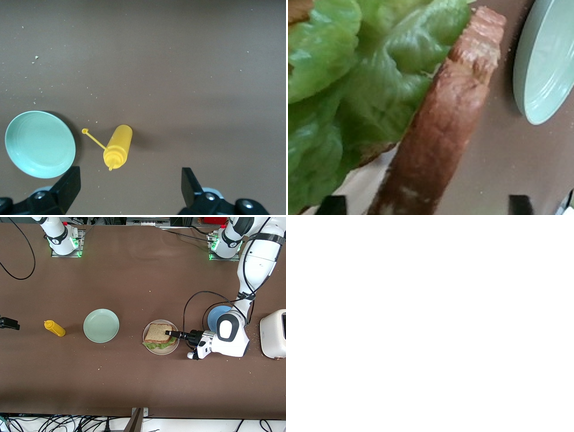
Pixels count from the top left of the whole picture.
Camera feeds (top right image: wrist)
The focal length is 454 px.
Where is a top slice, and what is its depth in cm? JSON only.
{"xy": [428, 158], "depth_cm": 15.3}
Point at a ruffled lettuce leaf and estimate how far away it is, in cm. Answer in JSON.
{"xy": [330, 87], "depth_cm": 20.1}
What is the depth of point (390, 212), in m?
0.152
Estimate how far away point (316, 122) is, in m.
0.201
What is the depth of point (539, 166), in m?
0.703
